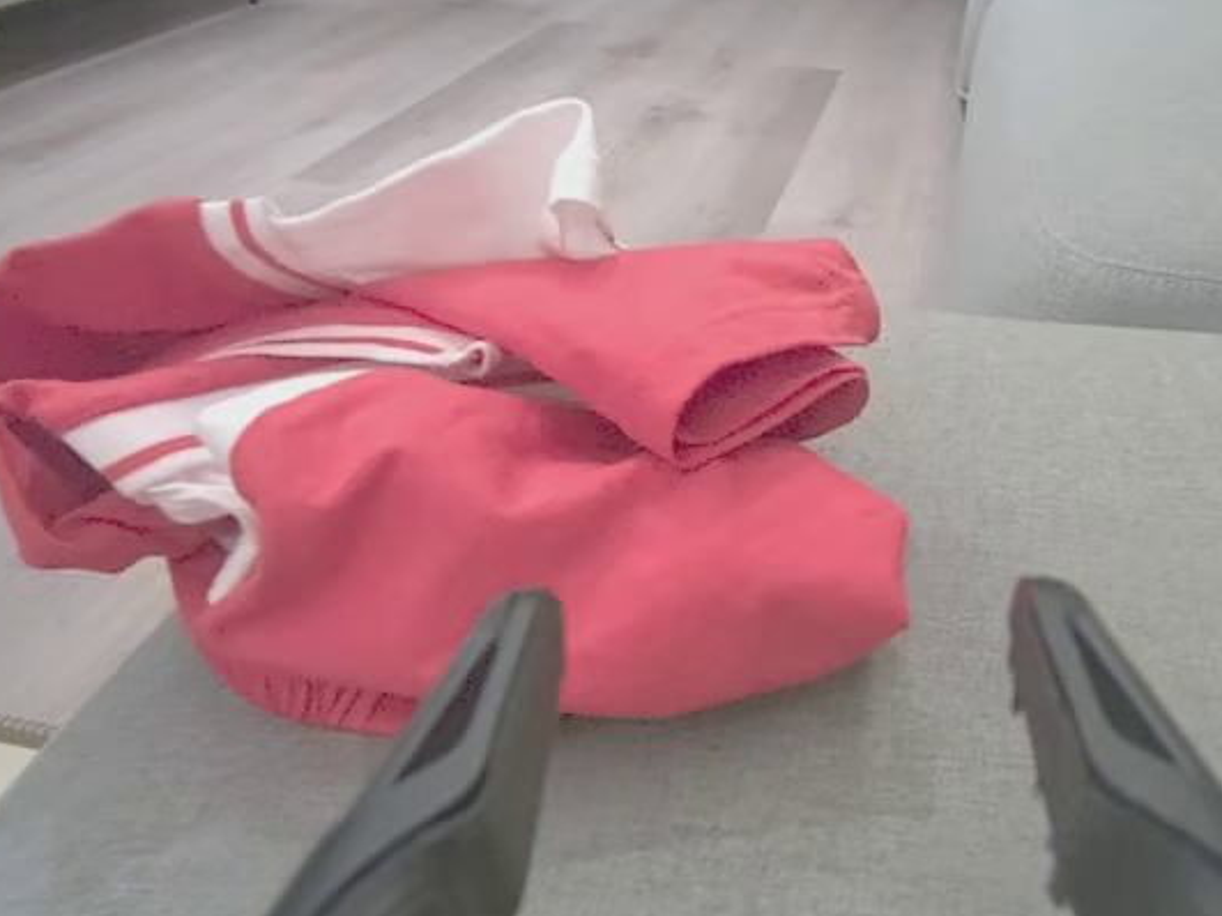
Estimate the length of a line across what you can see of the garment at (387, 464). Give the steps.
Actual size ≈ 18.3 cm
Opposite edges: (24, 556), (841, 351)
Apparent size = √((841 − 24)² + (556 − 351)²) = 842 px
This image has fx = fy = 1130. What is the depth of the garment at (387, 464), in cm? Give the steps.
Distance = focal length × actual size / apparent size = 1130 × 18.3 / 842 = 24.6 cm
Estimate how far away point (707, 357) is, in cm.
23.6
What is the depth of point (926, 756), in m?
0.246
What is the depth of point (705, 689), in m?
0.230
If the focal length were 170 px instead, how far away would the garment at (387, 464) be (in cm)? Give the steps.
Distance = focal length × actual size / apparent size = 170 × 18.3 / 842 = 3.7 cm
